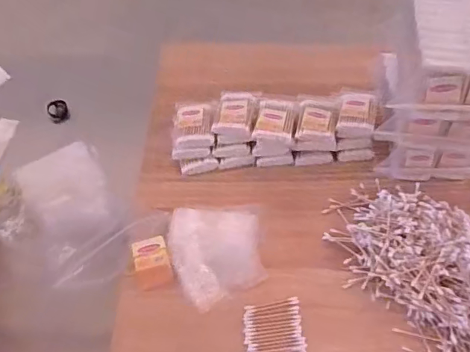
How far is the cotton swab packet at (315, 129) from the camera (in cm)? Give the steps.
Edges: (314, 99), (314, 151)
True size ~ 7.9 cm
Apparent size = 151 - 99 = 52 px
Focal length ~ 480 px
Distance from the camera = focal length * true size / apparent size = 480 * 7.9 / 52 = 72.9 cm
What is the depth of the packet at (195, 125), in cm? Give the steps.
Edges: (194, 102), (194, 147)
True size ~ 6.9 cm
Apparent size = 147 - 102 = 45 px
Distance from the camera = focal length * true size / apparent size = 480 * 6.9 / 45 = 73.6 cm
